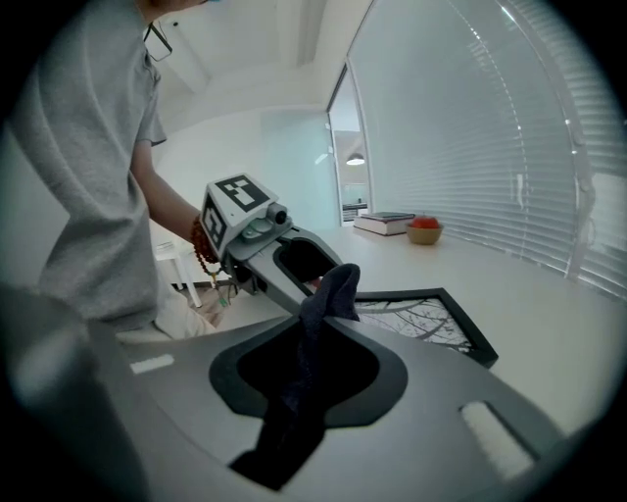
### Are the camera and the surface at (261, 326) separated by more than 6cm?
yes

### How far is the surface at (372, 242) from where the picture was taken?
Relative to the camera, the surface at (372, 242) sits at a depth of 43cm.

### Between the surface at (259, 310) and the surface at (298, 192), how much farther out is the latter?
Behind the surface at (259, 310), at a greater camera distance, sits the surface at (298, 192), by 161cm.

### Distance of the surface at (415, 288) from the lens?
From the viewpoint of this photo, the surface at (415, 288) is 19cm away.

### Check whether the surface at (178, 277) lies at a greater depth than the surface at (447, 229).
yes

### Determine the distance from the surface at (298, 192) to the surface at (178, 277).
A straight line from the surface at (298, 192) to the surface at (178, 277) would be 237cm long.

